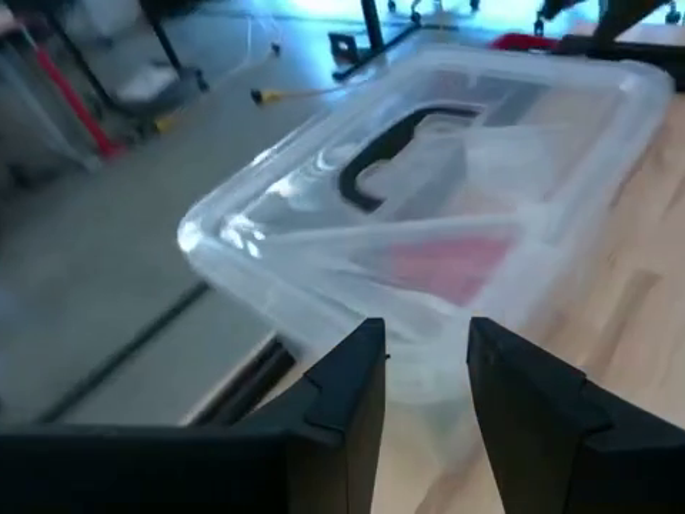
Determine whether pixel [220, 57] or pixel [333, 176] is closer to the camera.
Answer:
Pixel [333, 176].
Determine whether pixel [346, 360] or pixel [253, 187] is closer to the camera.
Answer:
Pixel [346, 360].
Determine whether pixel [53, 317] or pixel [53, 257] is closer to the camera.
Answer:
Pixel [53, 317].
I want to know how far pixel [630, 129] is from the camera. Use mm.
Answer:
237 millimeters.
